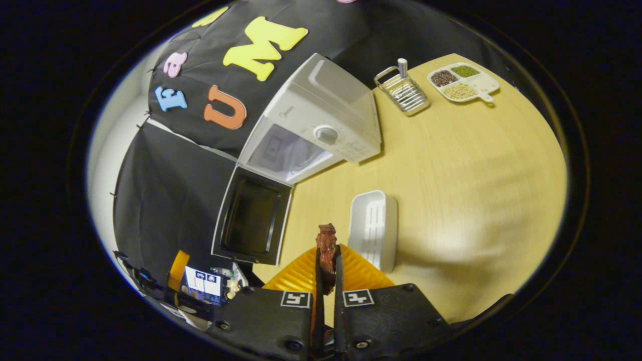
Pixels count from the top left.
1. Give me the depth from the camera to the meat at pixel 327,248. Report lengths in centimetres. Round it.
Its depth is about 12 cm.
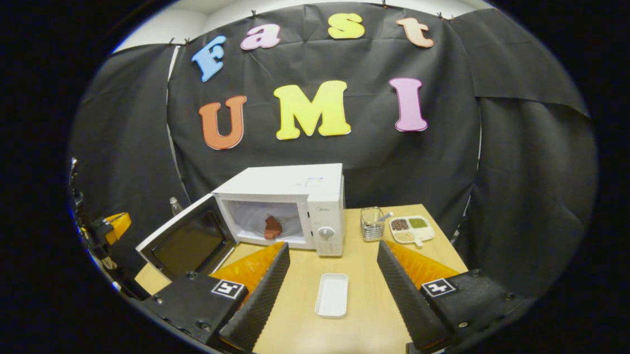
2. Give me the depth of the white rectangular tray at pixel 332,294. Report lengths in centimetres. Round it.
Its depth is about 34 cm.
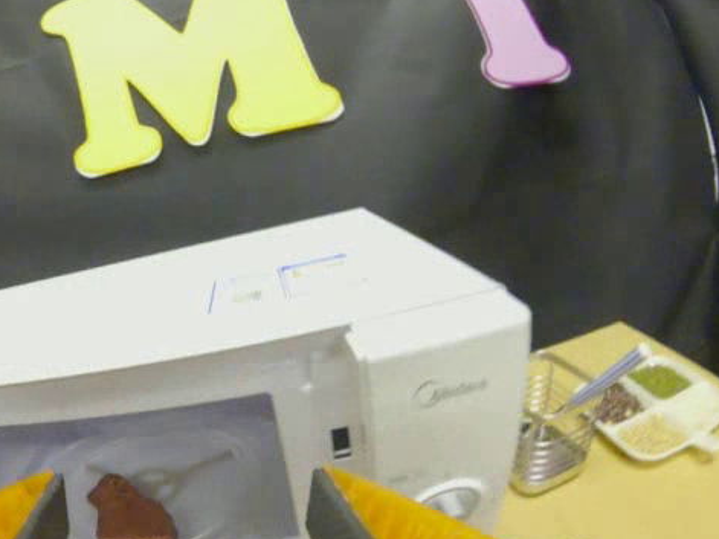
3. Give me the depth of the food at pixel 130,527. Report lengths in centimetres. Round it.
Its depth is about 28 cm.
